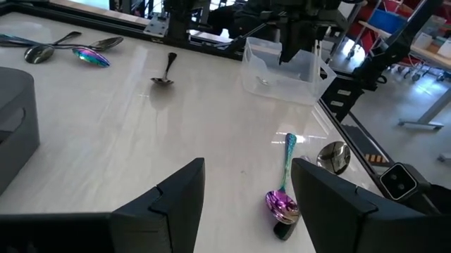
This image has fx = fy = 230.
From the hand camera, give the rainbow spoon near (283, 197)'s vertical offset from the gripper centerline.
1. 4.8 in down 2. 4.8 in up
Answer: 1. 4.8 in down
gripper to the rainbow spoon near (283, 197): go left or go right?
1. right 2. left
Answer: 1. right
How far must you still advance to be level with the rainbow spoon near (283, 197)?
1. 2.9 in 2. 5.5 in 3. 10.6 in
Answer: 2. 5.5 in
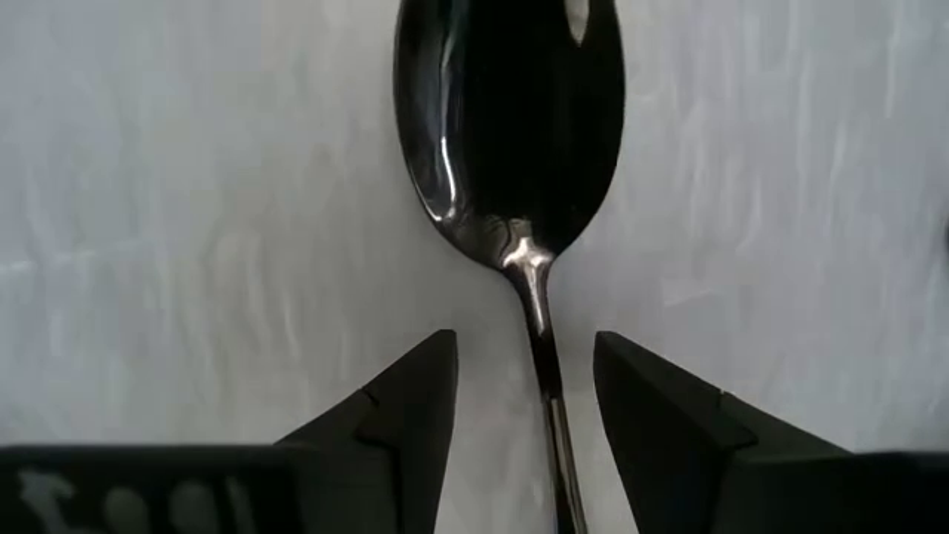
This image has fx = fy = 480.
From the hand camera, give the dark spoon near (510, 120)'s vertical offset from the gripper centerline.
1. 2.0 in up 2. 2.0 in down
Answer: 1. 2.0 in up
How far must you still advance to be level with the dark spoon near (510, 120), in inches?
Answer: 0.2 in.
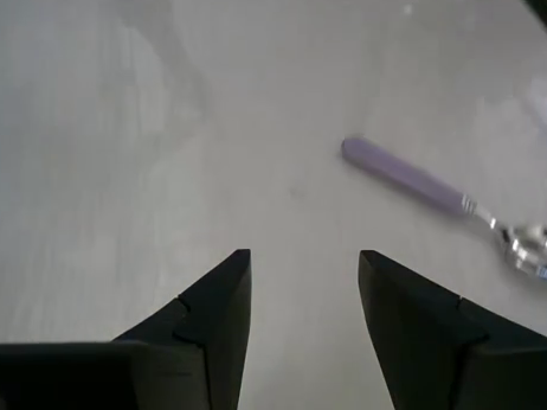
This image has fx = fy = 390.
How far must you still advance to be level with the silver spoon near (474, 209)?
1. 5.3 in 2. 3.4 in
Answer: 1. 5.3 in
